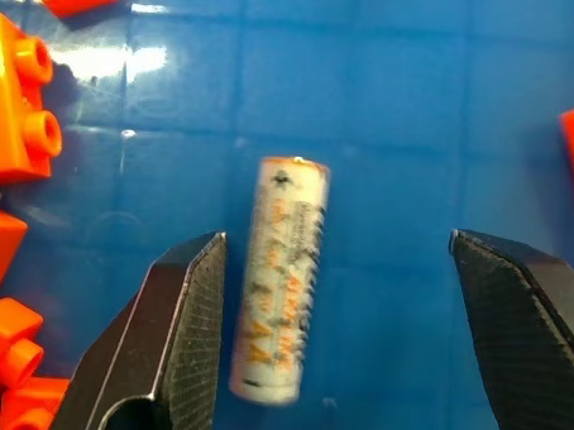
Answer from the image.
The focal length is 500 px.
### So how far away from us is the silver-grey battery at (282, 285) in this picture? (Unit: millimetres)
102 mm.

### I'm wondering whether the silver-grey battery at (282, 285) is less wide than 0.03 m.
Yes.

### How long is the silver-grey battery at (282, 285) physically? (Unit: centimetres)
5 cm.

